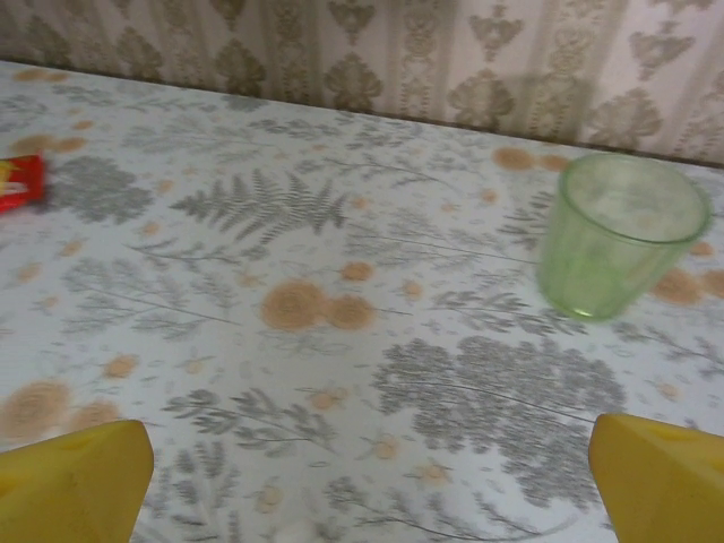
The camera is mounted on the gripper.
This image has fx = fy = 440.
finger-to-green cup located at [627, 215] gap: 269 millimetres
